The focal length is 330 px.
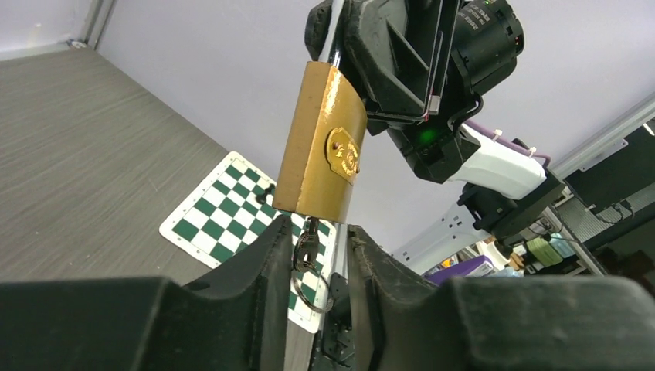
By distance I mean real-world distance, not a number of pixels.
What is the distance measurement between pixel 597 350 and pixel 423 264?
579 millimetres

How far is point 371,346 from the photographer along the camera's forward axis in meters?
0.067

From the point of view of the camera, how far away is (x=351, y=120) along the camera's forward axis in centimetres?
12.9

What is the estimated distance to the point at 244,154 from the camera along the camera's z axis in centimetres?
87.1

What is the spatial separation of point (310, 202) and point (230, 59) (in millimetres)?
743

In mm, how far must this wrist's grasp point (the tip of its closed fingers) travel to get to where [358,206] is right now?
781

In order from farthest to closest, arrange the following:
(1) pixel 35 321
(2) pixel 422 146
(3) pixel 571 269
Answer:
(3) pixel 571 269
(2) pixel 422 146
(1) pixel 35 321

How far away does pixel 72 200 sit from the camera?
48.1 cm

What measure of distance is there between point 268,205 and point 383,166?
30.5 cm

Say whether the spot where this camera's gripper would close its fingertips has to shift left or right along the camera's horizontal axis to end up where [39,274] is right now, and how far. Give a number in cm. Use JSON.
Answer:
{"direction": "left", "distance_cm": 34.3}

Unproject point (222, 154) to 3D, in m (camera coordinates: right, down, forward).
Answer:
(-0.250, -0.077, 0.797)

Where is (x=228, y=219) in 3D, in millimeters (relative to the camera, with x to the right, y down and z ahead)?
(-197, 65, 662)

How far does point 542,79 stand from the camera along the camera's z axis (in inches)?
27.80

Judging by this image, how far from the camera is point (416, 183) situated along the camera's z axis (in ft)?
2.838

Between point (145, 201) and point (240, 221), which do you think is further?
point (240, 221)

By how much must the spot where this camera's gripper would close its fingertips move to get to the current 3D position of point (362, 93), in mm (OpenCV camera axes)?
(20, -62, 7)

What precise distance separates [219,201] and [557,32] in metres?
0.758

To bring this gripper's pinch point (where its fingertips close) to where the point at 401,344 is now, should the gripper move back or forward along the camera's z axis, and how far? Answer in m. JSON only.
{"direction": "back", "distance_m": 0.093}

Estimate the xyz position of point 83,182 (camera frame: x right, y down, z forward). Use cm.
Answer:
(-37.8, -0.7, 51.3)

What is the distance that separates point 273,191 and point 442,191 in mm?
437

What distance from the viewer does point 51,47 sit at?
2.167 ft

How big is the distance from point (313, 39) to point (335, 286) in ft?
2.185

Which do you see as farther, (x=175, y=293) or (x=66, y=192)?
(x=66, y=192)

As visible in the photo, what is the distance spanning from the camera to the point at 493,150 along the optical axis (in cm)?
38.5

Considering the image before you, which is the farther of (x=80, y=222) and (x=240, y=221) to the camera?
(x=240, y=221)

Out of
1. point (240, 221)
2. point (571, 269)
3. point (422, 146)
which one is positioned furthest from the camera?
point (571, 269)

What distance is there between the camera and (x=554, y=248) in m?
4.038
